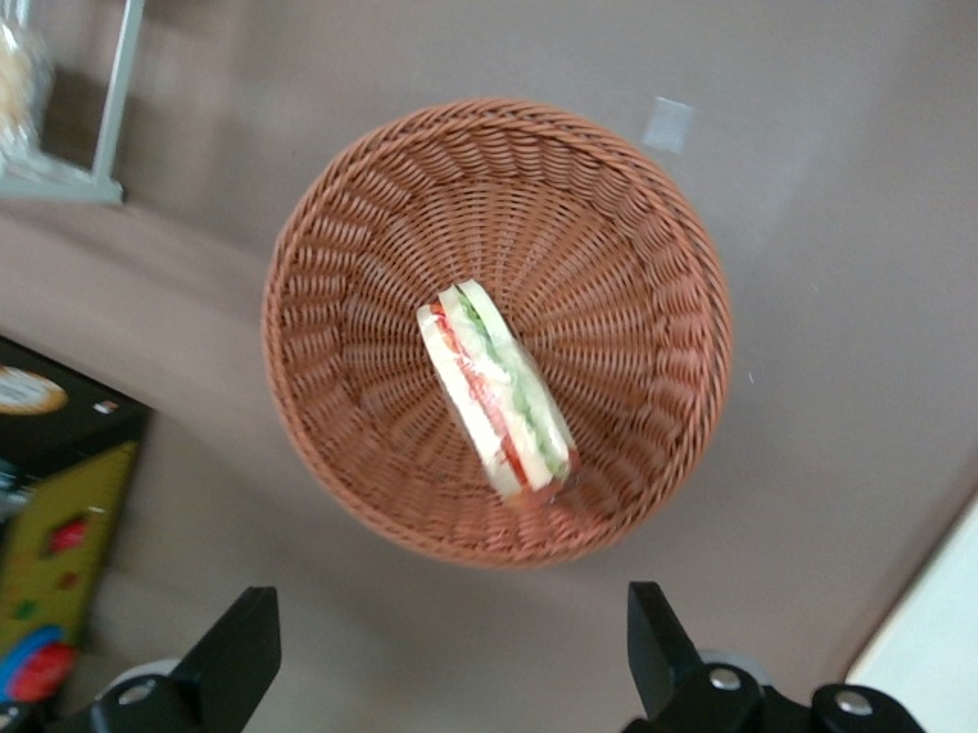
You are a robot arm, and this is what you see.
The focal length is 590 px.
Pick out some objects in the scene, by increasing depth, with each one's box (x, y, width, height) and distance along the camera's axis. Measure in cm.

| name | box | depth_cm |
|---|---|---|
| wrapped sandwich | [417, 281, 161, 224] | 31.9 |
| black and yellow box | [0, 337, 150, 364] | 38.8 |
| brown wicker basket | [264, 99, 466, 468] | 39.2 |
| white board | [847, 501, 131, 232] | 43.1 |

